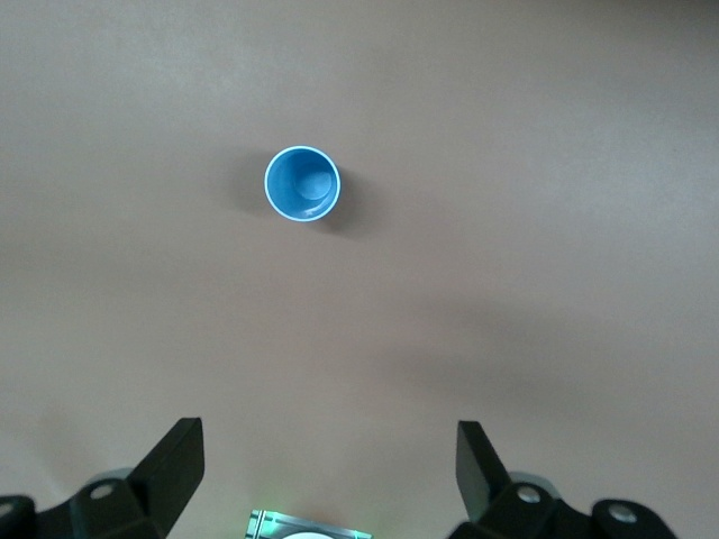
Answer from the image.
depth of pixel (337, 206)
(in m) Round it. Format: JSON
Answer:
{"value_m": 0.56}
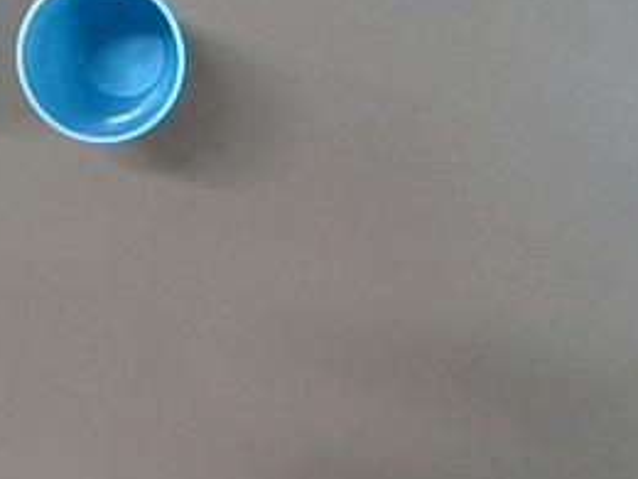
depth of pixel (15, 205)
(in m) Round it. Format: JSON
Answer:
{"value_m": 0.55}
